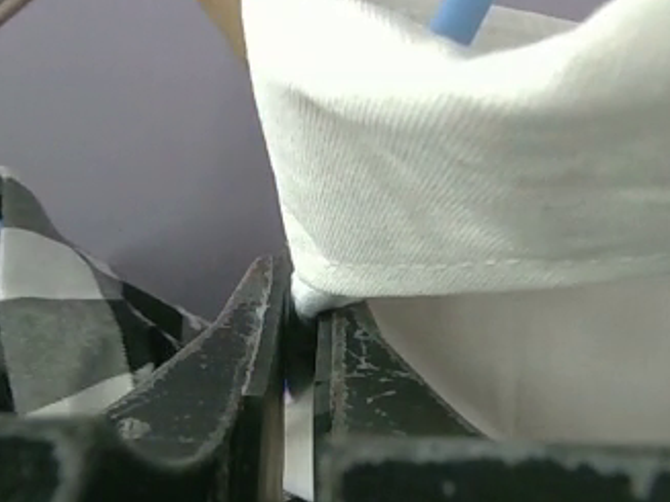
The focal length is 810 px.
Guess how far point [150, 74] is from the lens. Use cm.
54.8 centimetres.
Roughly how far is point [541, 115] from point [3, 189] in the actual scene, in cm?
Straight line: 27.2 centimetres.
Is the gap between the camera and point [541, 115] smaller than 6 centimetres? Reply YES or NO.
NO.
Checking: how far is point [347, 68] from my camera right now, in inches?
That's 4.2 inches.
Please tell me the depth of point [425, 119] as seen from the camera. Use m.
Depth: 0.106 metres.
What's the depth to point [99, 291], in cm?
30.2 centimetres or so.
